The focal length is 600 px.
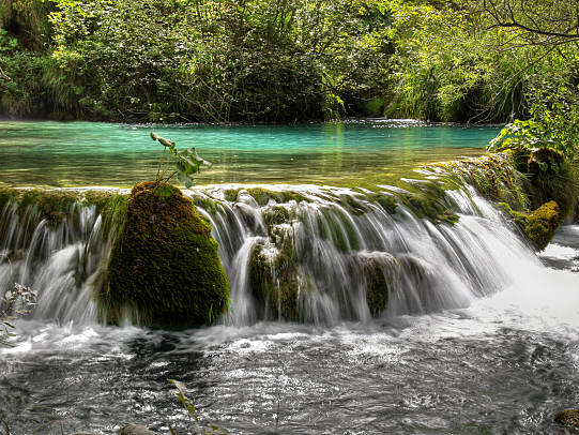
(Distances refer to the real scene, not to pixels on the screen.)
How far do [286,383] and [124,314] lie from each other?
152 cm

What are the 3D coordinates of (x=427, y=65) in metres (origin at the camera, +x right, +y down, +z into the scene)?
(4.19, -4.60, 18.26)

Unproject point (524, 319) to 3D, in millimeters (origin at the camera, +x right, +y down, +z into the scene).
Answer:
(1870, 812, 4793)

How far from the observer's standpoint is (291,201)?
5.18 m

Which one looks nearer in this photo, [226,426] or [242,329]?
[226,426]

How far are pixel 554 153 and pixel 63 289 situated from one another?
269 inches

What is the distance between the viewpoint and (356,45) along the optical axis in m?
18.5

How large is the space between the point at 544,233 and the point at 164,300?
4701 mm

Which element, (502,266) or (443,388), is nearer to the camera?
(443,388)

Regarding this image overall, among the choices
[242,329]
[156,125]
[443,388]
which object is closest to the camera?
[443,388]

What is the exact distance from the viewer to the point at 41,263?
15.4ft

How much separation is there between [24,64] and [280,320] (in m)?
17.9

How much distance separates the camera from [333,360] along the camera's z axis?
3.91 m

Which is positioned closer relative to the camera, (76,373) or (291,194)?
(76,373)

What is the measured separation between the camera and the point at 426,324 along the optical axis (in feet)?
15.3

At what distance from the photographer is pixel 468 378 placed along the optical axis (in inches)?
143

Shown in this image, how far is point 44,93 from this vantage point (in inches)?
749

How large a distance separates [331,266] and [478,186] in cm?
301

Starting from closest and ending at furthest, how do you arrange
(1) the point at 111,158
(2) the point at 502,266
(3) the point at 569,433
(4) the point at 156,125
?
1. (3) the point at 569,433
2. (2) the point at 502,266
3. (1) the point at 111,158
4. (4) the point at 156,125

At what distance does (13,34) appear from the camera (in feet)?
67.9

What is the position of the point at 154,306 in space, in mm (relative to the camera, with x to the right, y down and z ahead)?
(-1015, 673, 4473)

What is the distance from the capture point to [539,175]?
8439 millimetres

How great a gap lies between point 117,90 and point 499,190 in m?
13.0
